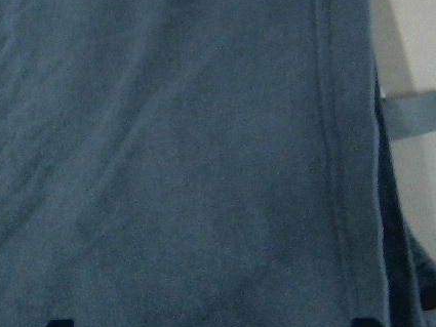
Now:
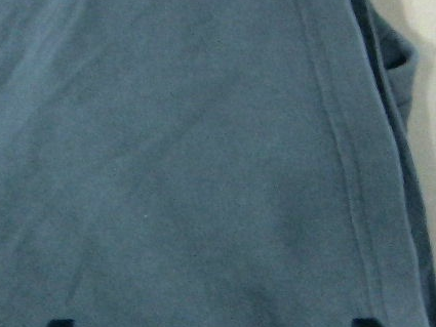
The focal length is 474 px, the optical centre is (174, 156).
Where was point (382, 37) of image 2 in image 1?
[419, 264]
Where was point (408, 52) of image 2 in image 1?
out of view
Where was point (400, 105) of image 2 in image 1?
out of view
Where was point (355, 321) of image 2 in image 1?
on the gripper
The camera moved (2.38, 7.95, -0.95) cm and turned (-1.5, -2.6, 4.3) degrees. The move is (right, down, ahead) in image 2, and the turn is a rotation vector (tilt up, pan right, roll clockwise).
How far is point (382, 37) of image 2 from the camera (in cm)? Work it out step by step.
In image 1: (419, 264)
Lens distortion: small
Corrected for the turn = (419, 264) rotated by (1.5, 2.6, -4.3) degrees = (453, 234)
Shift in y = 234 - 37 = 197 px
Pixels from centre = 234 - 156 = 78 px
Depth = (focal length * move down - pixels from centre * move ahead) / shift = (474 * 7.95 - 78 * (-0.95)) / 197 = (3768.3 - (-74.1)) / 197 = 3842.4 / 197 = 19.5 cm
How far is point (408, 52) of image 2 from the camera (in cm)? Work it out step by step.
In image 1: out of view, so can't triangulate
Depth ≈ 19.0 cm
